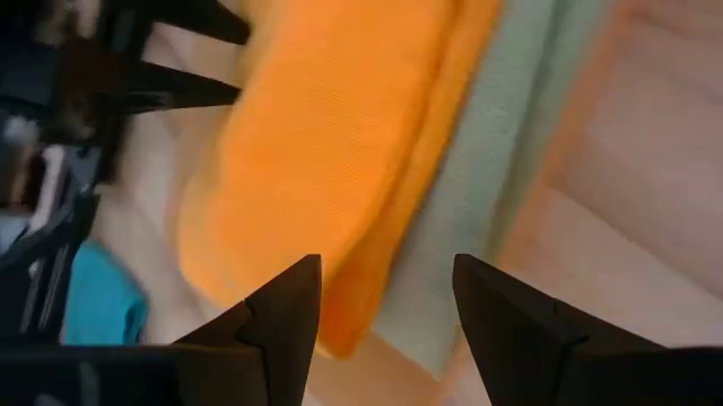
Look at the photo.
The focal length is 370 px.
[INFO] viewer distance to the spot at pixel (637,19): 0.143 m
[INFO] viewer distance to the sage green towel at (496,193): 0.168 m
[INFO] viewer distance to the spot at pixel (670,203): 0.139 m
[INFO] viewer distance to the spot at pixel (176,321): 0.365 m
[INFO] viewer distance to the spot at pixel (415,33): 0.159 m
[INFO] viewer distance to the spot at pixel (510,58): 0.158 m
